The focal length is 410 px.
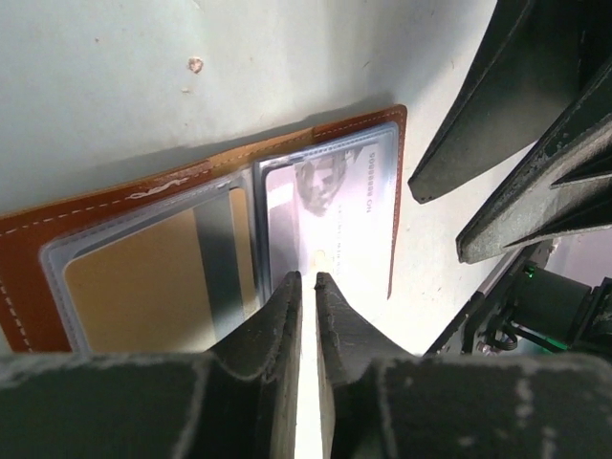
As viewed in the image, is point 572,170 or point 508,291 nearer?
point 572,170

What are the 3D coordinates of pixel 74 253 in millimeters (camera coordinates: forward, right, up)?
(89, -50, -5)

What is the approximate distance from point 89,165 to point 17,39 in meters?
0.028

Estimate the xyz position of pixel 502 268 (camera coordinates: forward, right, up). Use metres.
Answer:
(0.387, 0.187, -0.037)

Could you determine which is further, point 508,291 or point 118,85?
point 508,291

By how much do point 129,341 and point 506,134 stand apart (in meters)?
0.151

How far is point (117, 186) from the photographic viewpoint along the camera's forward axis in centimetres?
9.9

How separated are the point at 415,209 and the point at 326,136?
9.3cm

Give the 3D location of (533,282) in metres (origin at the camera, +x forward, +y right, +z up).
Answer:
(0.399, 0.224, -0.052)

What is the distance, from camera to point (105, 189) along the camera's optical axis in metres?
0.097

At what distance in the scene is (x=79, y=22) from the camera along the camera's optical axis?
8.7 cm

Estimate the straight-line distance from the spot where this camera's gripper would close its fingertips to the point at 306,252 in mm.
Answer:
10

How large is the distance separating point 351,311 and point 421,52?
0.429ft

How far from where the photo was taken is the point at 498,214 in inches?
5.11

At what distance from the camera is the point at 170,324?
113 mm

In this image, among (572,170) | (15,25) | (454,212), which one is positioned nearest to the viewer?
(15,25)

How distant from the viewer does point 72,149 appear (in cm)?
9.4

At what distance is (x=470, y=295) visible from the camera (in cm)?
34.8

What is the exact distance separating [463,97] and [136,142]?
4.44 inches

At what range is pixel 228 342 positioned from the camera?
0.084 m

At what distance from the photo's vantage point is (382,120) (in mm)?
169

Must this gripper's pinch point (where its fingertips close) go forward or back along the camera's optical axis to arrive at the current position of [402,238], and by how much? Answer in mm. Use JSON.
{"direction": "forward", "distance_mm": 73}

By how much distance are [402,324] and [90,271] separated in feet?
0.681

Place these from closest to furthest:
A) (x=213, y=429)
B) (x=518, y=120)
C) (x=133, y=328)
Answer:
(x=213, y=429), (x=133, y=328), (x=518, y=120)

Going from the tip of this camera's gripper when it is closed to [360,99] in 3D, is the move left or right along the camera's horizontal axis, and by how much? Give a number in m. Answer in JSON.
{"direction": "right", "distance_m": 0.020}

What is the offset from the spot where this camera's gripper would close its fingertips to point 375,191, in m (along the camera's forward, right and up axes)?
(0.020, 0.028, 0.034)

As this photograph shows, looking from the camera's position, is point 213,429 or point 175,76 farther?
point 175,76
